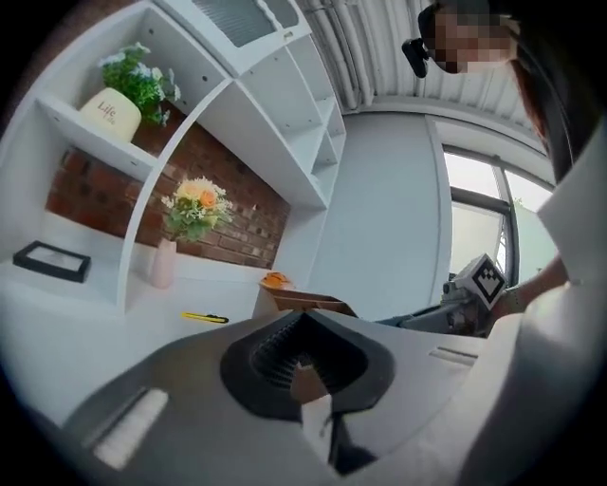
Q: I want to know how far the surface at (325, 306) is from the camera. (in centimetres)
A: 28.3 cm
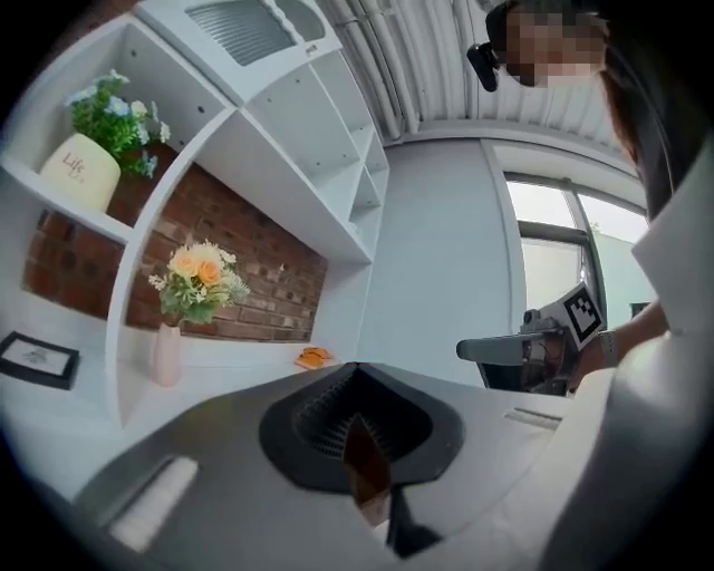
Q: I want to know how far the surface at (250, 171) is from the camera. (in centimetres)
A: 32.0 cm
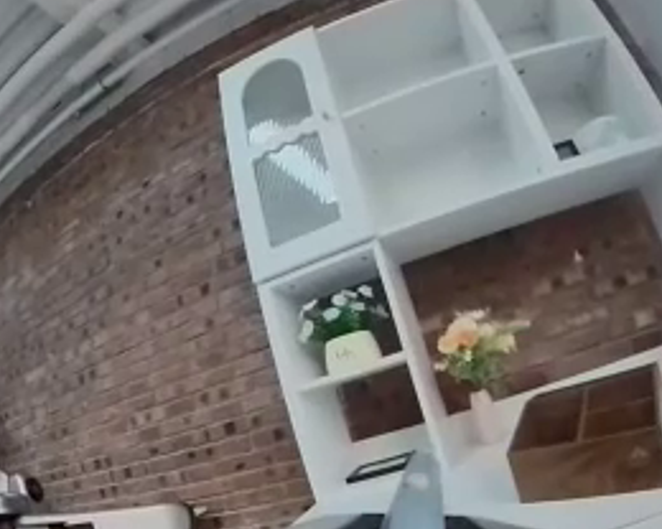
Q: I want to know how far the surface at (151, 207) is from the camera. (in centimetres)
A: 153.3 cm
